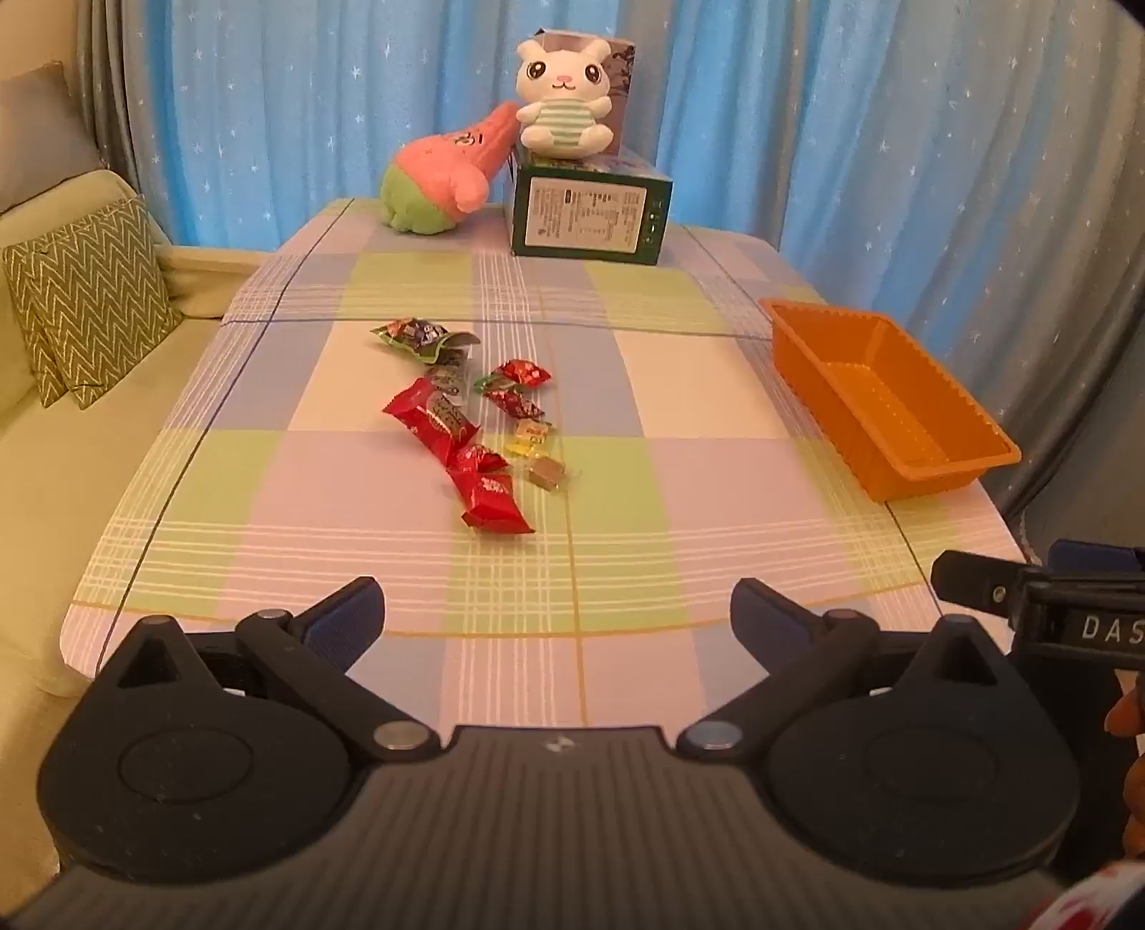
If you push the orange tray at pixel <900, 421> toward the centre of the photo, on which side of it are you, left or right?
Right.
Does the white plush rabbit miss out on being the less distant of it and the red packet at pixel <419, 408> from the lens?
Yes.
